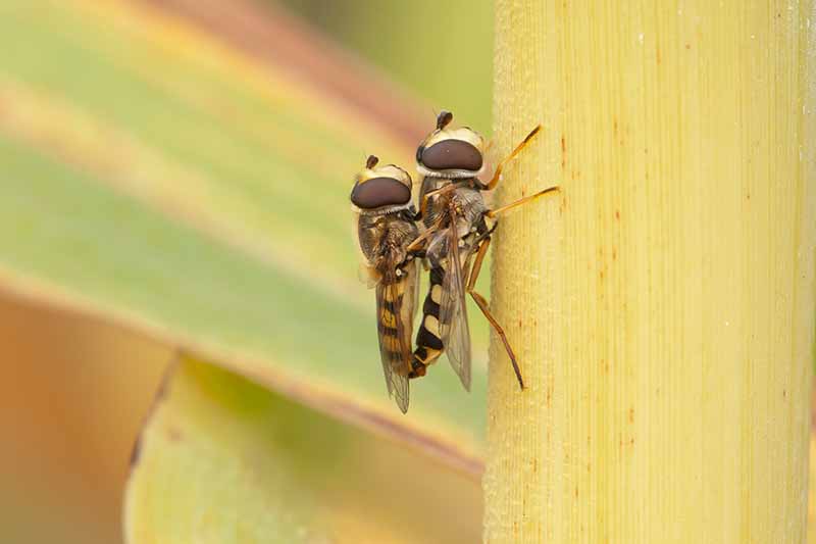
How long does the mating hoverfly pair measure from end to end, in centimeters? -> 1.1 cm
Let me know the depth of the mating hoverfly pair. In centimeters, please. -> 6.2 cm
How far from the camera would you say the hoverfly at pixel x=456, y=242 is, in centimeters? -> 6.1 cm
